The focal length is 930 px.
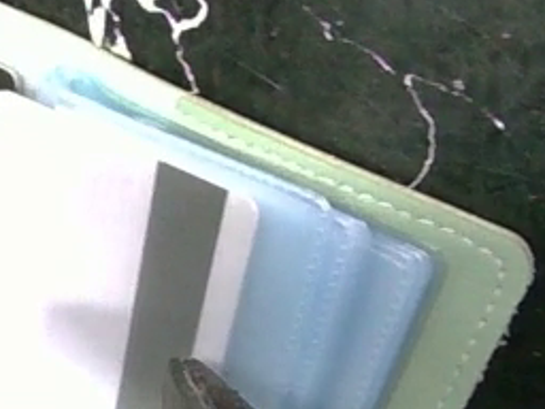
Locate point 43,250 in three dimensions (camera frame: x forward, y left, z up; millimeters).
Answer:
(166, 42, -8)

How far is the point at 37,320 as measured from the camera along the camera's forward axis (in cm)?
17.2

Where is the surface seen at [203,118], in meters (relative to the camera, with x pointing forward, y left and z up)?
(0.150, 0.012, 0.014)

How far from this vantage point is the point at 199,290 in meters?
0.15

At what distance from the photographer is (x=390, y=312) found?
14.1cm

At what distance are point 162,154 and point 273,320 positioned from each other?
3.2 centimetres

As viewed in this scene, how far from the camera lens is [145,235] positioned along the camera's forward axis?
153 mm

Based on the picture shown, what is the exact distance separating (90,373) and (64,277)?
1.9 centimetres

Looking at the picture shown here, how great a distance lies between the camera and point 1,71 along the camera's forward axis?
162mm

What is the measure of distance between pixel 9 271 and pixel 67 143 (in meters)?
0.03

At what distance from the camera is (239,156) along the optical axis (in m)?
0.15

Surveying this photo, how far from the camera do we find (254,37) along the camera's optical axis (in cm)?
14.5

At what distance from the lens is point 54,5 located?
16.1 centimetres

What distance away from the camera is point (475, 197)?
0.447 ft

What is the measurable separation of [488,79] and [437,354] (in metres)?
0.04

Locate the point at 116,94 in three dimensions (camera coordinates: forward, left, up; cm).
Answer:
(15.5, 2.7, 1.9)
